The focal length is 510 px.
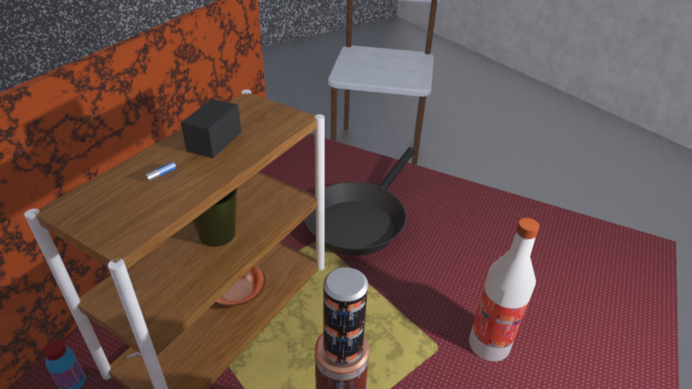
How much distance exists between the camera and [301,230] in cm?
119.0

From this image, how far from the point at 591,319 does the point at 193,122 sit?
33.02 inches

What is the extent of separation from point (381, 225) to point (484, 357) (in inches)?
15.60

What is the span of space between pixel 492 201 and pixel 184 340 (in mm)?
807

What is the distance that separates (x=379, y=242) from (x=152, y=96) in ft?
1.995

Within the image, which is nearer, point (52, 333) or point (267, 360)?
point (267, 360)

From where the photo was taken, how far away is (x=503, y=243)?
3.849ft

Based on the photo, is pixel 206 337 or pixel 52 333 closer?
pixel 206 337

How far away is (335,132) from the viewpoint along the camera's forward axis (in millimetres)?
2293

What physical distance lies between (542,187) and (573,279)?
1.347 m

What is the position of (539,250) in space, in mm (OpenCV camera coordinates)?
(443, 128, 1158)

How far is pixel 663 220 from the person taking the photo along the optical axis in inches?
86.22

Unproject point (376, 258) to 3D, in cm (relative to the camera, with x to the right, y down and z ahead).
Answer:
(6.8, 14.3, 112.3)

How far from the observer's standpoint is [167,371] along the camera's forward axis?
0.871 metres

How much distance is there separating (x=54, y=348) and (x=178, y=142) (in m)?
0.387

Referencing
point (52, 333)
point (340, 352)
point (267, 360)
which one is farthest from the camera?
point (52, 333)

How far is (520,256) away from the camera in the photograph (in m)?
0.790

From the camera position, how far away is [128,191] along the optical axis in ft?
2.274

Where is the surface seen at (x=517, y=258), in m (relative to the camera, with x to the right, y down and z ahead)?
(0.269, 0.100, 0.795)

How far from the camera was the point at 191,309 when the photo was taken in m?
0.758

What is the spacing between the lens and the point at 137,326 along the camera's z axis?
64.7 centimetres

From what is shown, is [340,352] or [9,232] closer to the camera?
[340,352]

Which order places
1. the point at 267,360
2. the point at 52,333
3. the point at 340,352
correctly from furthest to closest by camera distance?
the point at 52,333, the point at 267,360, the point at 340,352
